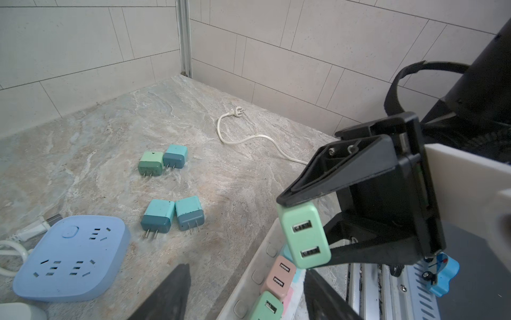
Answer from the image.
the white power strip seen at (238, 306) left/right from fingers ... left: 0.008 metres
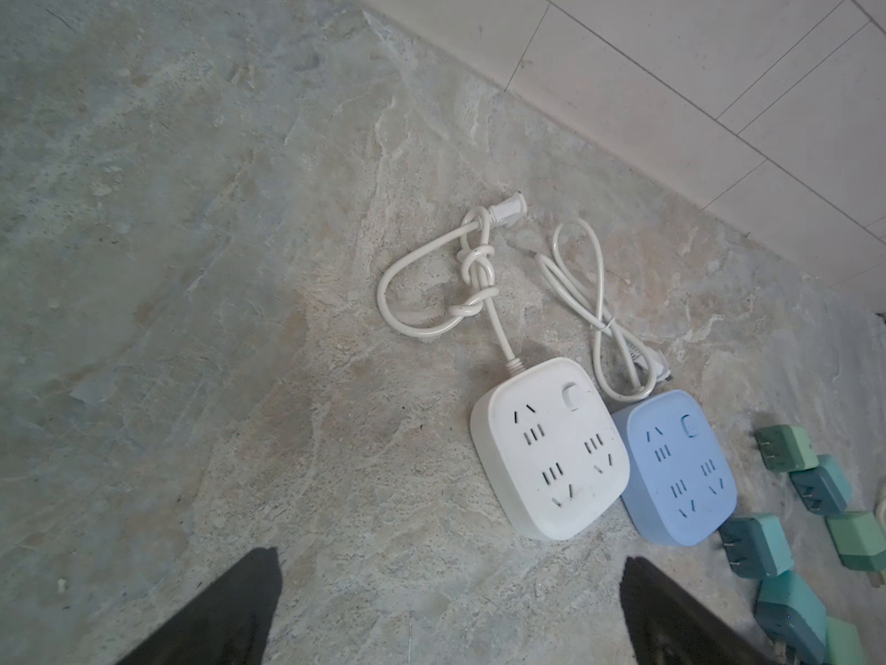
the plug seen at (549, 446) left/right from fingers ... right: 0.065 metres
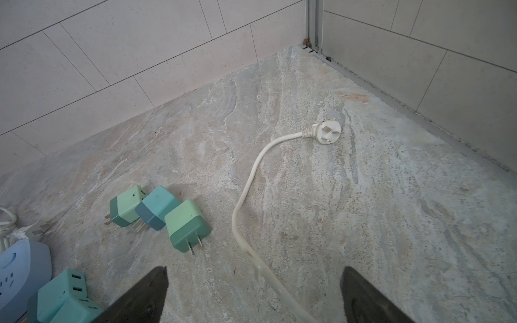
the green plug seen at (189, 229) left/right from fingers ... left: 0.066 metres
